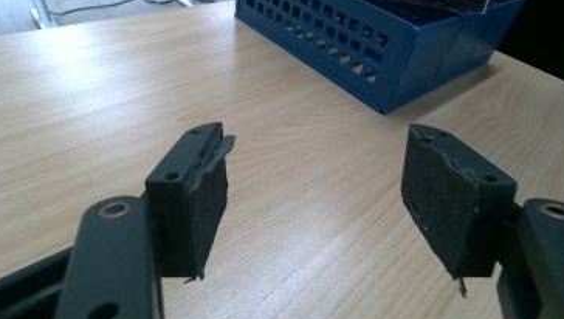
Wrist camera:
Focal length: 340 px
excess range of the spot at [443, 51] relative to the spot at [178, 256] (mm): 244
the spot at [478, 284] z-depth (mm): 204
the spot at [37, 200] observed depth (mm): 209
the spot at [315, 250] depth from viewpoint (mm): 208
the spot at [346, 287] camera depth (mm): 193
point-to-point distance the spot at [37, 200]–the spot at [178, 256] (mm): 178
